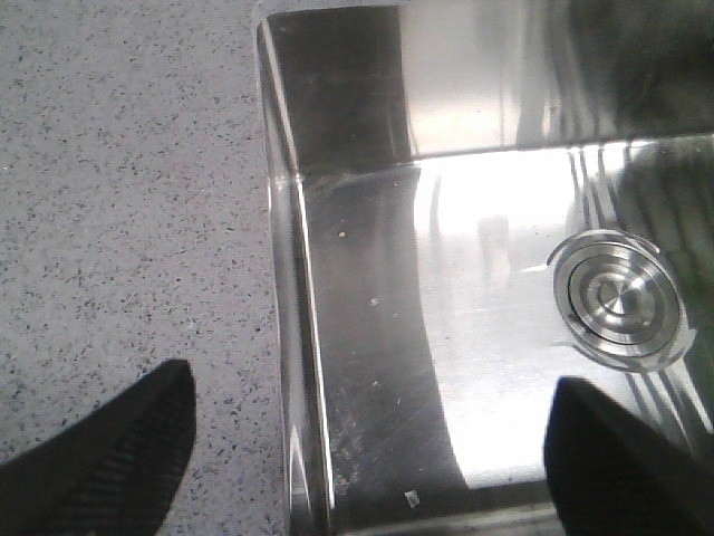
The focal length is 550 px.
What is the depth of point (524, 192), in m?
0.535
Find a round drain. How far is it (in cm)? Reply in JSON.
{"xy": [620, 306], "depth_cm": 49.5}
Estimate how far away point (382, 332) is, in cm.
47.0
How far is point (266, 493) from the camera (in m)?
0.249
